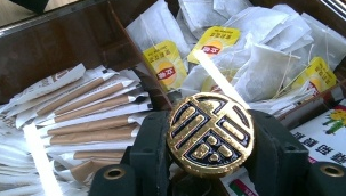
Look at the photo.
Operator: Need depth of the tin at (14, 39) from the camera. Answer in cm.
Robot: ~15.8 centimetres
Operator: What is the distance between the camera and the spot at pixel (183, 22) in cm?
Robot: ~18.1 centimetres
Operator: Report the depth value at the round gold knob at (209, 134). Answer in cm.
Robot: ~8.6 centimetres
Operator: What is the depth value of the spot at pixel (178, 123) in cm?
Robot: ~9.0 centimetres
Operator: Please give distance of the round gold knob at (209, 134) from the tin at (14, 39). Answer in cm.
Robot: ~13.9 centimetres
